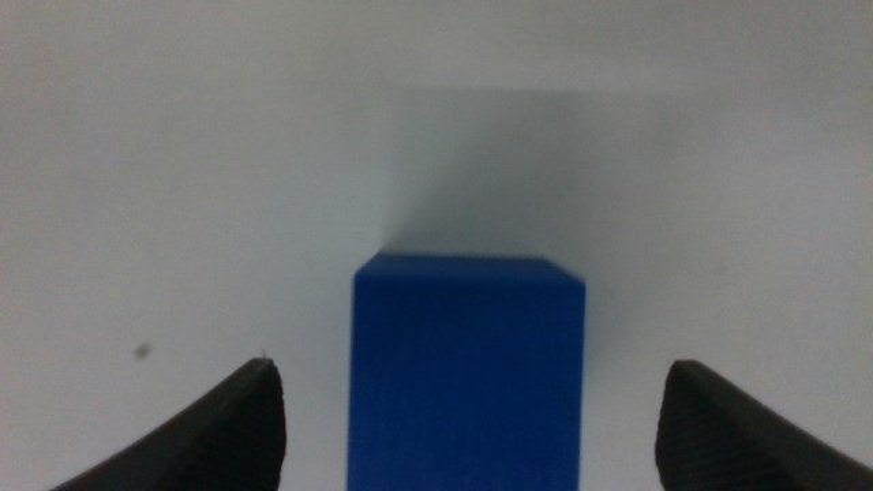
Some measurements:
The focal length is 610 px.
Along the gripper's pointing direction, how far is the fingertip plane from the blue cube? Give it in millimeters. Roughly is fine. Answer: 8 millimetres.
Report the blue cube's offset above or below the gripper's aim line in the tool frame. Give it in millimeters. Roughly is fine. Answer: Up: 5 millimetres.
